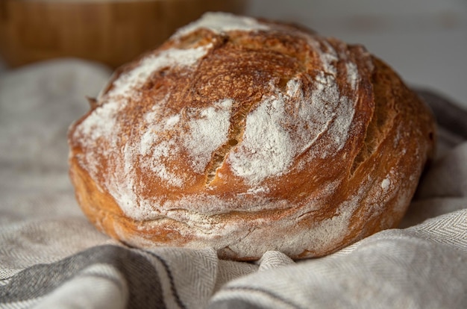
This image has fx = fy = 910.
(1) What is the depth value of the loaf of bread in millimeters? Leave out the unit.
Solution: 538
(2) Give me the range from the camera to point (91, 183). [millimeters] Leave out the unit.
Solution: 584
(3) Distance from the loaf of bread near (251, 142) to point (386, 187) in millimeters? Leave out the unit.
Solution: 89
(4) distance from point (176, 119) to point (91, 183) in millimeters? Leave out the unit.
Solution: 75
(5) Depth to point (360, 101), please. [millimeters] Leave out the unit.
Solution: 568
